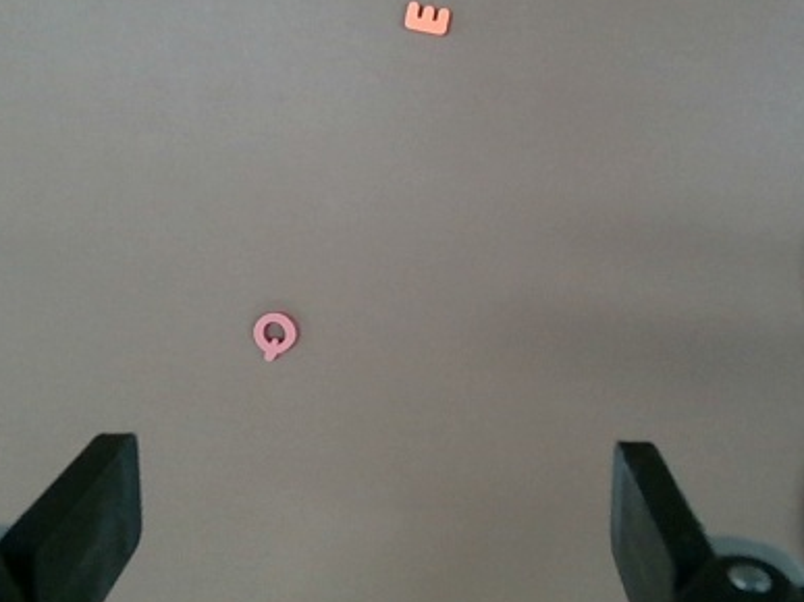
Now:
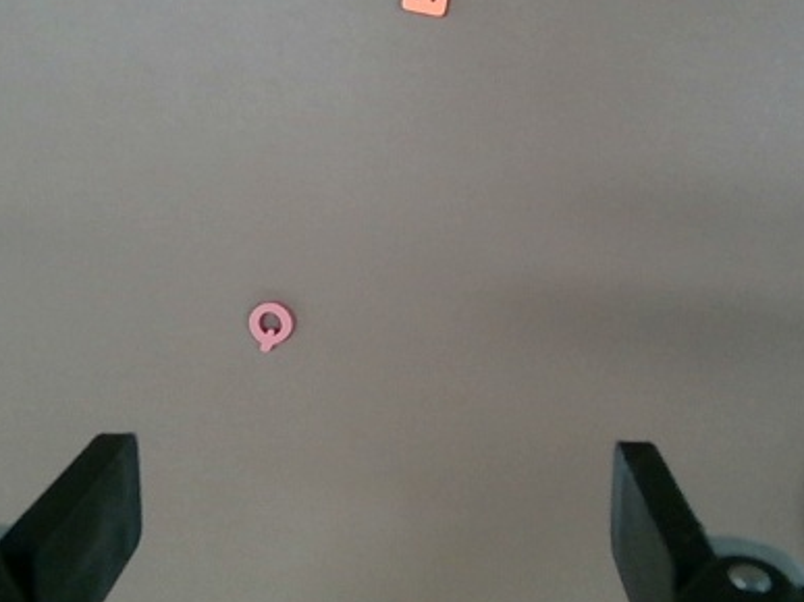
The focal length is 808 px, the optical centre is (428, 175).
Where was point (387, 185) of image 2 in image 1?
[389, 198]
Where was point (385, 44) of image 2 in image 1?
[388, 61]
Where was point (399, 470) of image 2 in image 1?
[400, 478]
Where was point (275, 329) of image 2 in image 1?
[279, 338]
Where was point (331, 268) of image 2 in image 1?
[334, 279]
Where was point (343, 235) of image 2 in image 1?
[347, 247]
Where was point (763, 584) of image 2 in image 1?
on the gripper
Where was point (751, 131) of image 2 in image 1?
[742, 147]
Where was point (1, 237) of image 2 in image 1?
[11, 248]
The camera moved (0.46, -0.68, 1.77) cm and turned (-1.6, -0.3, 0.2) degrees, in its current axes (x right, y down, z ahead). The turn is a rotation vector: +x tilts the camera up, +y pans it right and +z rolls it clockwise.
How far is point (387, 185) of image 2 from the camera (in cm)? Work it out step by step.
Match in image 1: (389, 198)
Lens distortion: small
With the camera's turn undone = (389, 198) rotated by (1.6, 0.3, -0.2) degrees = (393, 176)
Disparity in y = 176 − 185 = -9 px, too small to triangulate
Depth ≈ 60.7 cm
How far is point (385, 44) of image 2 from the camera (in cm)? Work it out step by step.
Match in image 1: (388, 61)
Lens distortion: small
With the camera's turn undone = (388, 61) rotated by (1.6, 0.3, -0.2) degrees = (392, 38)
Disparity in x = 392 − 385 = 7 px, too small to triangulate
Depth ≈ 59.7 cm
